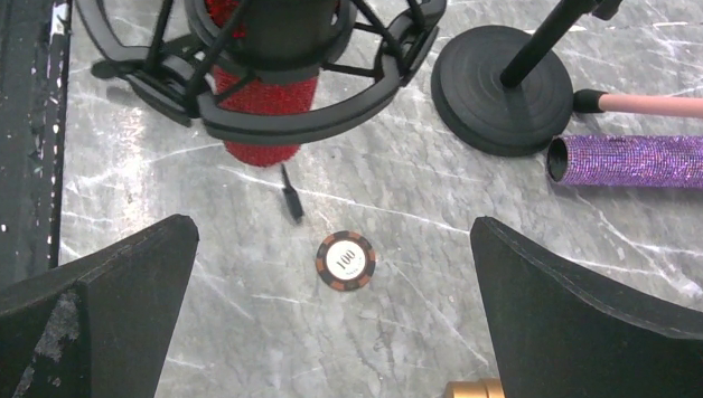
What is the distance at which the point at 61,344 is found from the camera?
0.084 m

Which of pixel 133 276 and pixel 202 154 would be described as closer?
pixel 133 276

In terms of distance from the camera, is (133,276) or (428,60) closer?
(133,276)

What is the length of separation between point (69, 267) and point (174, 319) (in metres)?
0.042

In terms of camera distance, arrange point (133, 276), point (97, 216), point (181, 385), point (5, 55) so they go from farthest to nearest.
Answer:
point (5, 55) → point (97, 216) → point (181, 385) → point (133, 276)

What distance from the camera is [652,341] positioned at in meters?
0.063

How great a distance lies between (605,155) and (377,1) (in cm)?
21.9

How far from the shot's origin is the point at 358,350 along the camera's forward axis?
1.036ft

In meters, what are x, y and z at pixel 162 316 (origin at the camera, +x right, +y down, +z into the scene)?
(-0.050, 0.031, 0.129)

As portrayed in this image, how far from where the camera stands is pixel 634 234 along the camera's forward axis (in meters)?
0.367

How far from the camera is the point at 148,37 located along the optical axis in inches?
14.47

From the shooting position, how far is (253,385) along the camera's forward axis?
302 millimetres

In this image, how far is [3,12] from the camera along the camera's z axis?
0.356 metres

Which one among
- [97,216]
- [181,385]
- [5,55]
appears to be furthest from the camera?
[5,55]

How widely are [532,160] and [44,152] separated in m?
0.355

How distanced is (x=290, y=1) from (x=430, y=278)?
25.5 cm

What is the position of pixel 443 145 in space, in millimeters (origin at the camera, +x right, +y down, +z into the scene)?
(70, -41, 370)

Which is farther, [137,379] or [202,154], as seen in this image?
[202,154]

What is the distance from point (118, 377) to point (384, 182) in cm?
26.5

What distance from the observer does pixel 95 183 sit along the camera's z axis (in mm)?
328

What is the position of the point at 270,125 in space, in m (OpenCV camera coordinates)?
(-0.020, -0.019, 0.121)

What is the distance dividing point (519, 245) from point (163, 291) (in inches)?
3.60

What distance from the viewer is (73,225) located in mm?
317
